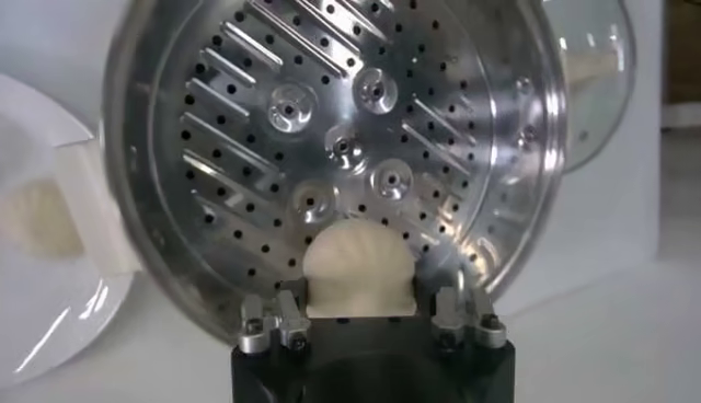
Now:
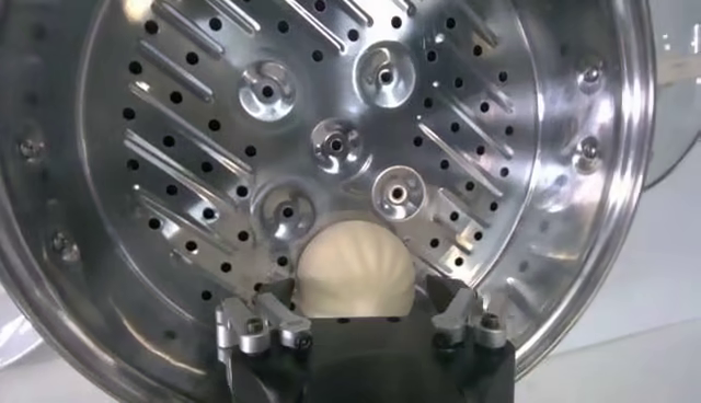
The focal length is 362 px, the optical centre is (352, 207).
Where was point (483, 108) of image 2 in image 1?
[451, 110]
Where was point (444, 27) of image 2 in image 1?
[417, 51]
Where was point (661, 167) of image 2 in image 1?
[595, 143]
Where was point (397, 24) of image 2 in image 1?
[381, 52]
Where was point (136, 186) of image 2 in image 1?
[193, 191]
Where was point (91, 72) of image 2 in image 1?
[158, 106]
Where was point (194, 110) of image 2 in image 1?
[235, 128]
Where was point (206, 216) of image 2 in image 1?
[248, 209]
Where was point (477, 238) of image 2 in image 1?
[454, 209]
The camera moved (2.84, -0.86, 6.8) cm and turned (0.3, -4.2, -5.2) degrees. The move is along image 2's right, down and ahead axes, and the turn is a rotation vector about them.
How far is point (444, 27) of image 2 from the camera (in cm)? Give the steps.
Same point in image 1: (417, 51)
Lens distortion: small
Corrected for the turn = (417, 51) rotated by (-0.3, 4.2, 5.2) degrees = (459, 58)
Parallax in y = 58 - 27 = 31 px
Pixels from centre = 58 - 207 = -149 px
Depth = (focal length · move down - pixels from centre · move ahead) / parallax = (362 · (-0.86) - (-149) · 6.8) / 31 = (-311.32 - (-1013.2)) / 31 = 701.88 / 31 = 22.6 cm
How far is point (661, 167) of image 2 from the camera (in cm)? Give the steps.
Same point in image 1: (595, 143)
Lens distortion: small
Corrected for the turn = (595, 143) rotated by (-0.3, 4.2, 5.2) degrees = (640, 166)
Parallax in x = 640 - 661 = -21 px
Pixels from centre = 640 - 352 = 288 px
Depth = (focal length · move right - pixels from centre · move ahead) / parallax = (362 · 2.84 - 288 · 6.8) / (-21) = (1028.08 - 1958.4) / (-21) = -930.32 / (-21) = 44.3 cm
